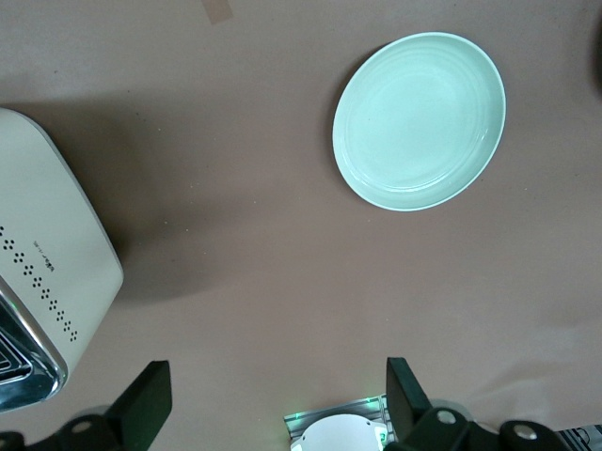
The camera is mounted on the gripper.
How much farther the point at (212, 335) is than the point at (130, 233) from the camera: 9.5 cm.
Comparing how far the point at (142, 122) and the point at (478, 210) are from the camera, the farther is the point at (478, 210).
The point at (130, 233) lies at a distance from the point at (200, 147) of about 14.9 cm.
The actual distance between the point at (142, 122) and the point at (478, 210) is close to 43.5 cm.
